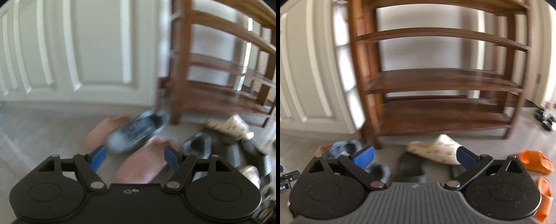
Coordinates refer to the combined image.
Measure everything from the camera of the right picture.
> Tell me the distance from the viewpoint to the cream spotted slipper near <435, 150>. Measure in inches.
around 16.6 inches
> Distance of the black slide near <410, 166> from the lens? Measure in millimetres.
around 418 millimetres
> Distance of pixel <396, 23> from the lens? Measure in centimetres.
around 56.1 centimetres
